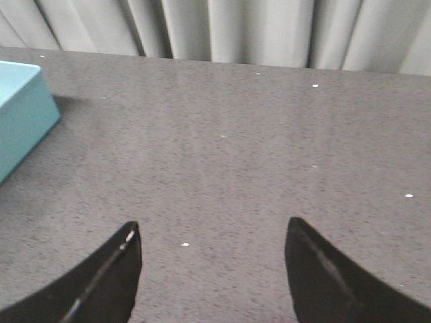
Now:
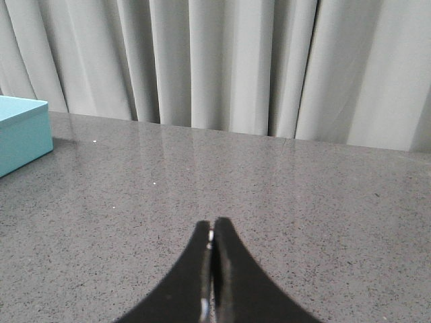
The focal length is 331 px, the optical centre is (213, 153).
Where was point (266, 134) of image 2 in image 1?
[306, 65]
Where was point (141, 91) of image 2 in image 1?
[145, 19]
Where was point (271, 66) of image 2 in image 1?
out of view
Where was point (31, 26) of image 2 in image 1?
out of view
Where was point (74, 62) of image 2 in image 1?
out of view
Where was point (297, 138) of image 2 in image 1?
[346, 69]
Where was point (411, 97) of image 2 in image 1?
out of view
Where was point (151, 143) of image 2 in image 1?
[171, 95]
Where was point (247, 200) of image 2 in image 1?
[301, 181]
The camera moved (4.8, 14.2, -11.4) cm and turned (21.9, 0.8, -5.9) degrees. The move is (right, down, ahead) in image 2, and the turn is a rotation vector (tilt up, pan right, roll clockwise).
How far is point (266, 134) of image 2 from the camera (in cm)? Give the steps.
In image 1: (306, 65)
Lens distortion: small
Corrected for the turn = (306, 65) rotated by (-21.9, -0.8, 5.9) degrees = (301, 203)
Disparity in y = 203 - 134 = 69 px
Pixels from centre = 203 - 153 = 50 px
Depth = (focal length * move down - pixels from centre * move ahead) / disparity = (331 * 14.2 - 50 * (-11.4)) / 69 = (4700.2 - (-570)) / 69 = 5270.2 / 69 = 76.4 cm
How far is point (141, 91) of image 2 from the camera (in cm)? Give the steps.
In image 1: (145, 19)
Lens distortion: small
Corrected for the turn = (145, 19) rotated by (-21.9, -0.8, 5.9) degrees = (152, 146)
Disparity in y = 146 - 91 = 55 px
Pixels from centre = 146 - 153 = -7 px
Depth = (focal length * move down - pixels from centre * move ahead) / disparity = (331 * 14.2 - (-7) * (-11.4)) / 55 = (4700.2 - 79.8) / 55 = 4620.4 / 55 = 84.0 cm
